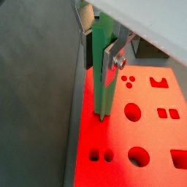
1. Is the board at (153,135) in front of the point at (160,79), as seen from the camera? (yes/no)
Yes
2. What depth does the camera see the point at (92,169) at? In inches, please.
7.5
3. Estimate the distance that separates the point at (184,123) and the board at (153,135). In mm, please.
70
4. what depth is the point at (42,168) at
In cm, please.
19.7
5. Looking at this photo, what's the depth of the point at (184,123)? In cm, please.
22.7
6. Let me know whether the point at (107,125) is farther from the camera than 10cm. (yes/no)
Yes
